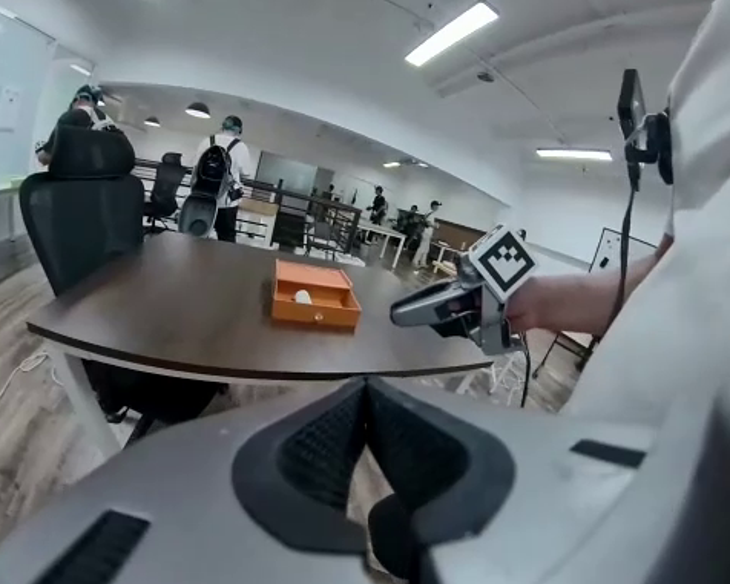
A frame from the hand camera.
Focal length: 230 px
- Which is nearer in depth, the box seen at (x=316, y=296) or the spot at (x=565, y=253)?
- the box seen at (x=316, y=296)
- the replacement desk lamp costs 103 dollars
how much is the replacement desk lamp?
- 103 dollars
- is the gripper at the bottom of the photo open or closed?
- it looks closed, with the tips of its jaws touching.
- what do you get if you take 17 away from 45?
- 45 minus 17 is 28.
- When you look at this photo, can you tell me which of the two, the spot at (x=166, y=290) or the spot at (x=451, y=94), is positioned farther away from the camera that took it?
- the spot at (x=451, y=94)
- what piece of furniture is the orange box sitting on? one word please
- table
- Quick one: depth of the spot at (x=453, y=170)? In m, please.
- 3.74 meters
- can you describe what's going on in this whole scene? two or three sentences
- it's a bright, open room with white walls, ceiling lights and a dark wooden table holding an orange box with a small white object in it. someone in white on the right has a gripper device with a black and white marker on it reaching over the table. several other people are standing around in the background near railings, desks and black office chairs.
